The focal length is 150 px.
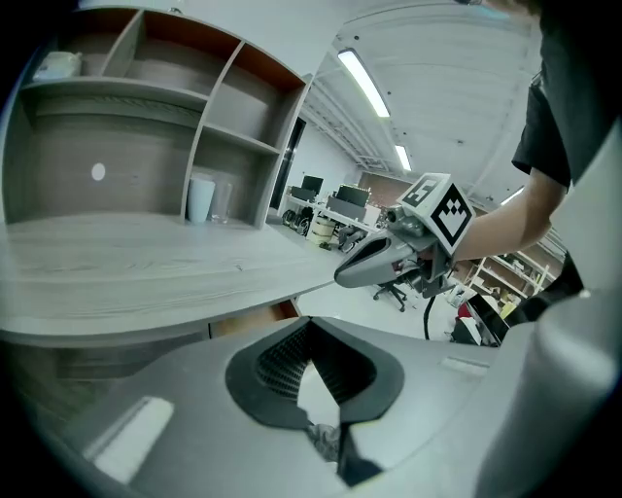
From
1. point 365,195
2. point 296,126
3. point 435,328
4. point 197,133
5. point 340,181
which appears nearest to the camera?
point 197,133

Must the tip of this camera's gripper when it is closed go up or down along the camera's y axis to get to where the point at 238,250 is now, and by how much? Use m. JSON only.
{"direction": "up", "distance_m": 0.042}

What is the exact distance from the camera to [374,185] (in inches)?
192.57

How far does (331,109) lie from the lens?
7.676 feet

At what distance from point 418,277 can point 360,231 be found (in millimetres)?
2933

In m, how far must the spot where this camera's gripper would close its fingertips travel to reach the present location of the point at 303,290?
0.168

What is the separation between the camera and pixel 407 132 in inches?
90.38

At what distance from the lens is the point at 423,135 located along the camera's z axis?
6.963ft

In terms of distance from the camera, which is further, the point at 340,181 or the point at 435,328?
the point at 340,181

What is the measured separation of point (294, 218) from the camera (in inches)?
140.57

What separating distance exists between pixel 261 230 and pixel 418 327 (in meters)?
1.967

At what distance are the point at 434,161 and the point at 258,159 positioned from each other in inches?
173.83

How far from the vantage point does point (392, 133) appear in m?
2.504

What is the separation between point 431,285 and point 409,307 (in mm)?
2163

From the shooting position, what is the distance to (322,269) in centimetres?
38.0

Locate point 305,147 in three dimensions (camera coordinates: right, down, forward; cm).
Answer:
(-14.6, -261.3, 346.8)

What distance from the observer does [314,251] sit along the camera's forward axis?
2625 mm

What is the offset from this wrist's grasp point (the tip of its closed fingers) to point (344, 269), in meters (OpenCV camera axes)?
(0.036, -0.022, 0.079)

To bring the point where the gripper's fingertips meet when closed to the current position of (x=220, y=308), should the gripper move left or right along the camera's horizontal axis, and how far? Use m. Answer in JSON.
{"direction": "left", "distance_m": 0.128}

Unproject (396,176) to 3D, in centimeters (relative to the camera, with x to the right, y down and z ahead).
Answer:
(294.4, -240.8, 441.3)

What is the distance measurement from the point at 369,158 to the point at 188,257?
521.0 cm

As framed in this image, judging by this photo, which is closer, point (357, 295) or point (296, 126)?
point (357, 295)

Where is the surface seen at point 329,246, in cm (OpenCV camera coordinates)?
(41.4, 1.6, 320.9)

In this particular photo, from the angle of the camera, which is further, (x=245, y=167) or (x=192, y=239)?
(x=245, y=167)

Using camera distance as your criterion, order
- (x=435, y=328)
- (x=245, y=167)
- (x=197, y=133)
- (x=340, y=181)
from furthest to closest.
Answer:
1. (x=340, y=181)
2. (x=435, y=328)
3. (x=245, y=167)
4. (x=197, y=133)

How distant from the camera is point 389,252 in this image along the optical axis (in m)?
0.163

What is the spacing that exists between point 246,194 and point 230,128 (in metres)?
0.245
